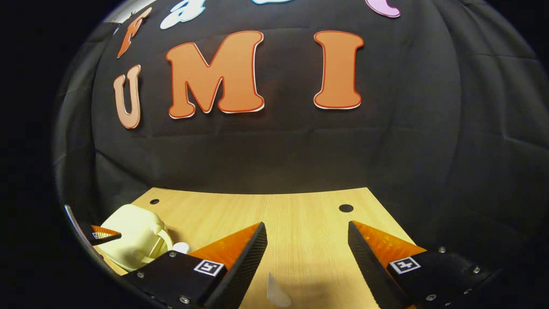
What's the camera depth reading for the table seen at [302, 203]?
593 millimeters
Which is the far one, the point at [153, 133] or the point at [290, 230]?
the point at [153, 133]
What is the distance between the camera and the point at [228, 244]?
112 millimeters
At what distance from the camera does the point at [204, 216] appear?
547 millimeters
